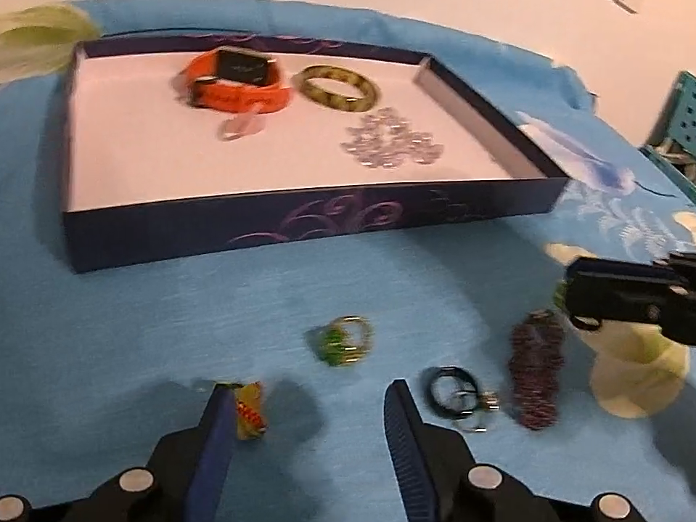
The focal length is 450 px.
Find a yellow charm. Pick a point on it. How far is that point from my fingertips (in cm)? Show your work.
Where the fingertips would meet: pixel (309, 397), depth ≈ 13.1 cm
Yellow charm: pixel (249, 409), depth ≈ 13.6 cm
Ahead = object depth - fingertip depth = 13.6 - 13.1 = 0.5 cm
Right of the fingertips ≈ -1.9 cm
Down from the fingertips ≈ 0.6 cm
Total distance = √(ahead² + right² + down²) = √(0.5² + (-1.9)² + 0.6²) = 2.1 cm
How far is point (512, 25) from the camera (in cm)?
46.5
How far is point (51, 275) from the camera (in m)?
0.16
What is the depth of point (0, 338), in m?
0.13
